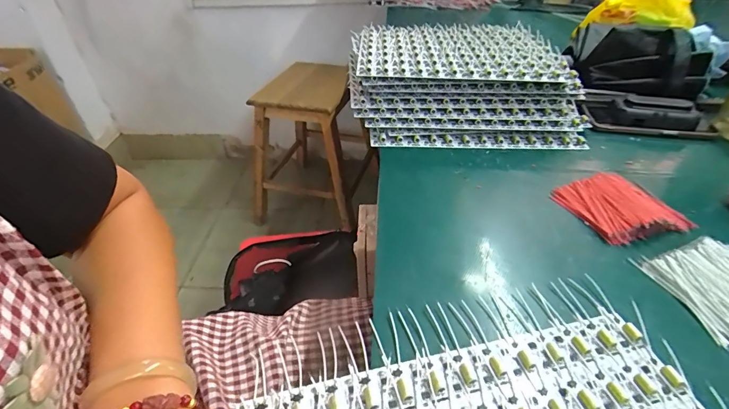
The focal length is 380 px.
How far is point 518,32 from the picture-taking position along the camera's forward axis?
65.0cm

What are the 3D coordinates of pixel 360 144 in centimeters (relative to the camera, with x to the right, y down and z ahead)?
(-1.6, -24.7, 155.7)

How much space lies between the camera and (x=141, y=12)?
1439 millimetres

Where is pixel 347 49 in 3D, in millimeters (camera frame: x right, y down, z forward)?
(-59, -535, 1310)

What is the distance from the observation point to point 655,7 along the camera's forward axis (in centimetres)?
71.6

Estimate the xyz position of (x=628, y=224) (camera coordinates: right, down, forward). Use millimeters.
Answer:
(253, 20, 364)

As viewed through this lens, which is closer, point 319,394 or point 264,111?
point 319,394

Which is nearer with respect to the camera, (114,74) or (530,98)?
(530,98)

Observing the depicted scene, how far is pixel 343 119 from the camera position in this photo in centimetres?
144.3

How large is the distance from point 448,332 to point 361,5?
112.6 centimetres

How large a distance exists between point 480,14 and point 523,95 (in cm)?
69.5

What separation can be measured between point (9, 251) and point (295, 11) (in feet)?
4.44

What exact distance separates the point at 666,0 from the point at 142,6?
1.61 metres

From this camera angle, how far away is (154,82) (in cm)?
158.8

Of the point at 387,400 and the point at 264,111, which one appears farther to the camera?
the point at 264,111

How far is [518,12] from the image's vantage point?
1060 mm

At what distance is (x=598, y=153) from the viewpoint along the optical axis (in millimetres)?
509

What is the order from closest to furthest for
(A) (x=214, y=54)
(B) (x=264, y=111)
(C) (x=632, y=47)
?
(C) (x=632, y=47), (B) (x=264, y=111), (A) (x=214, y=54)

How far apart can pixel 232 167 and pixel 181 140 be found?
26.6 cm

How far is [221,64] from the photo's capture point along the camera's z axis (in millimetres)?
1540

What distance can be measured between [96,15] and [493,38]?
1.53m

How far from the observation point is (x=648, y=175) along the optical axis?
524 mm

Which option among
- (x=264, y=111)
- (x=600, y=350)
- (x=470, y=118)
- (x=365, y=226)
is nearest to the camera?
(x=600, y=350)
